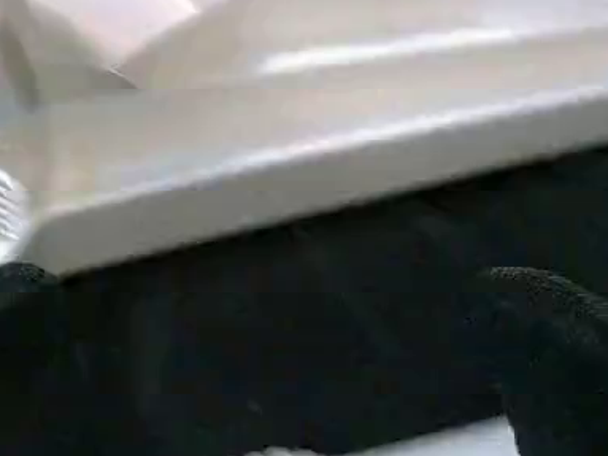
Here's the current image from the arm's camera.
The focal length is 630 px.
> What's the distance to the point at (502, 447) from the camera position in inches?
6.9 in
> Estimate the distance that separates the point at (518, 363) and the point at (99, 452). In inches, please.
5.6 in
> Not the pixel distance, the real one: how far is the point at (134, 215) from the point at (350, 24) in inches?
8.0 in
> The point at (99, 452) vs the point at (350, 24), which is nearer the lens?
the point at (99, 452)
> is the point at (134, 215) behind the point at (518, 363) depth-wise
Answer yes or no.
yes
